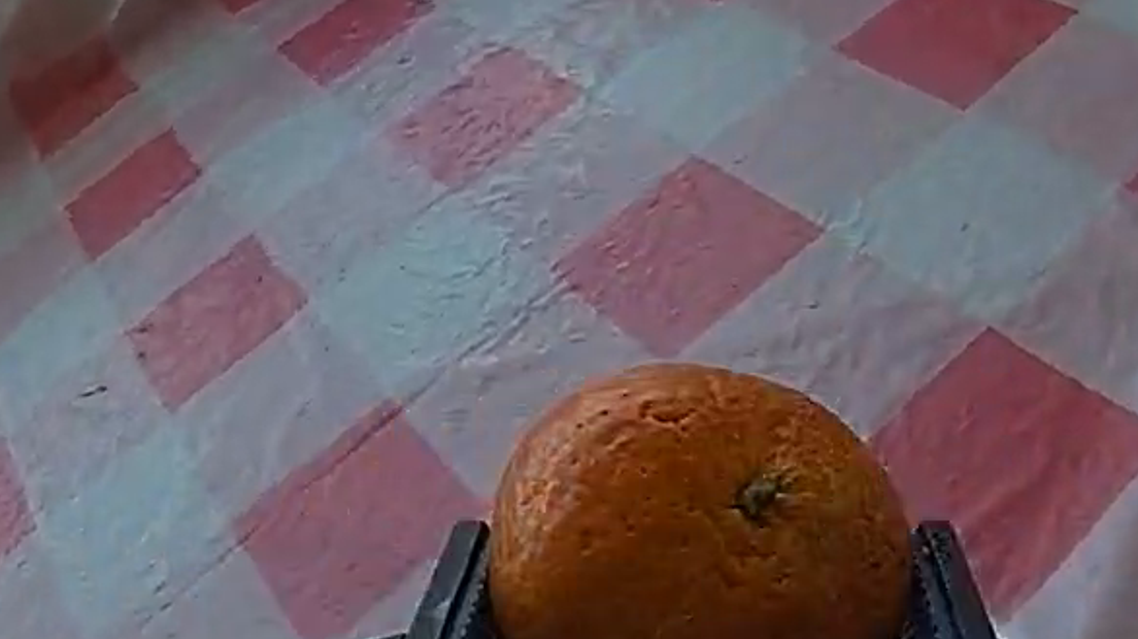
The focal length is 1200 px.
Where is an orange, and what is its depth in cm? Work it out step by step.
Pixel: (703, 573)
Edge pixels: (491, 563), (910, 585)
Apparent size = √((910 − 491)² + (585 − 563)²) = 420 px
Physical size ≈ 3.8 cm
Depth = focal length × physical size / apparent size = 1200 × 3.8 / 420 = 10.9 cm
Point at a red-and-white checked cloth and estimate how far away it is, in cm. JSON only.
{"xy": [354, 63], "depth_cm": 45.2}
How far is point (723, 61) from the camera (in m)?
0.38
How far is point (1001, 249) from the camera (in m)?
0.29
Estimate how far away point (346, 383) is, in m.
0.33
